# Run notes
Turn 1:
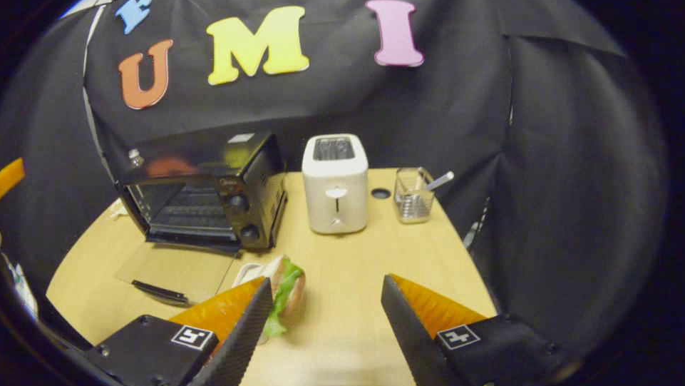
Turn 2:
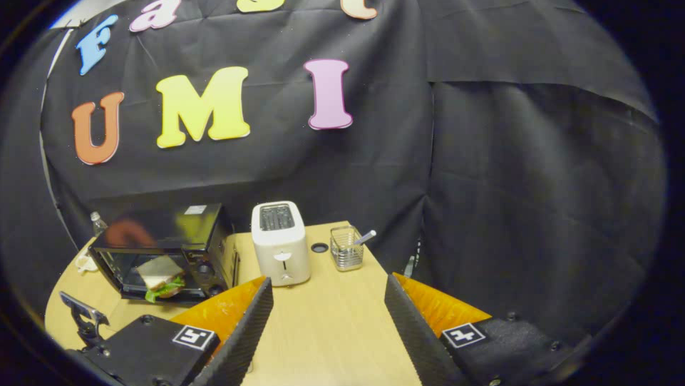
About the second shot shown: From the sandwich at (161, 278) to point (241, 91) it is seven hundred three millimetres.
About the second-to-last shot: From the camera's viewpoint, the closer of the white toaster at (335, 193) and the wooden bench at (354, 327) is the wooden bench.
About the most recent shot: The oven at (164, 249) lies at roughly three hundred thirty-seven millimetres from the camera.
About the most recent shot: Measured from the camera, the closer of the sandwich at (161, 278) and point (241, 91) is the sandwich at (161, 278).
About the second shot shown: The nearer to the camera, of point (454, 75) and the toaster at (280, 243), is the toaster at (280, 243).
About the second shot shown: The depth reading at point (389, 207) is one thousand sixteen millimetres.
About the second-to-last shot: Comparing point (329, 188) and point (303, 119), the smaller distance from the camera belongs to point (329, 188).
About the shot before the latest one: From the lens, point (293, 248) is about four hundred forty millimetres away.
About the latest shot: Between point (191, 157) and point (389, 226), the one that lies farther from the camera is point (389, 226).
